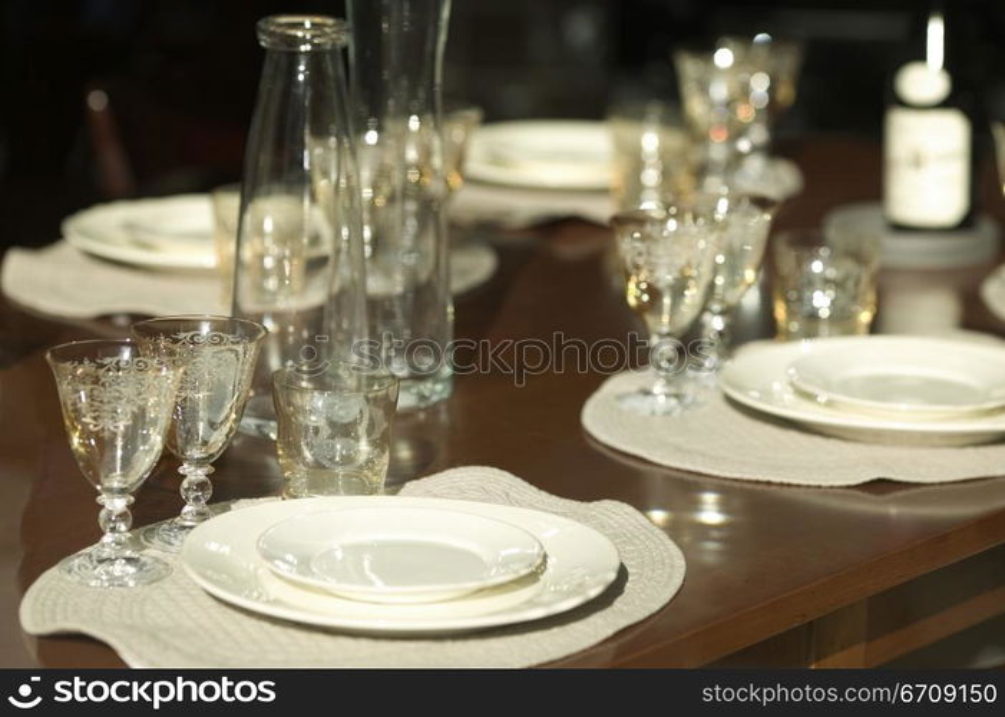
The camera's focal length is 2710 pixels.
How much jaw opening does the short tumbler glass at <334, 429> require? Give it in meters. -> 0.09
Next: overall length of the goblet at <115, 446>. Give it in meters. -> 0.15
What is the direct line distance between the short tumbler glass at <334, 429> and the clear glass bottle at <300, 208>? Give it in meters. -> 0.30
